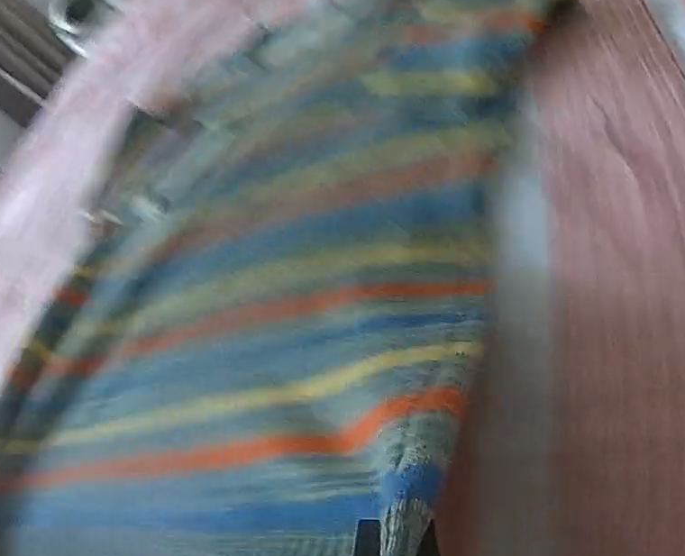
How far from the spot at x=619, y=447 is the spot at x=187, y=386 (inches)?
About 8.4 inches.
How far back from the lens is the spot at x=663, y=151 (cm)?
About 21.9 centimeters.
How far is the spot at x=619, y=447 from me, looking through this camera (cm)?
About 16.0 centimeters.
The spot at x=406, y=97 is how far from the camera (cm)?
About 33.4 centimeters.
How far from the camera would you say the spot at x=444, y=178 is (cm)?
About 27.3 centimeters.
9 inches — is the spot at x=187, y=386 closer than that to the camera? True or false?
False.
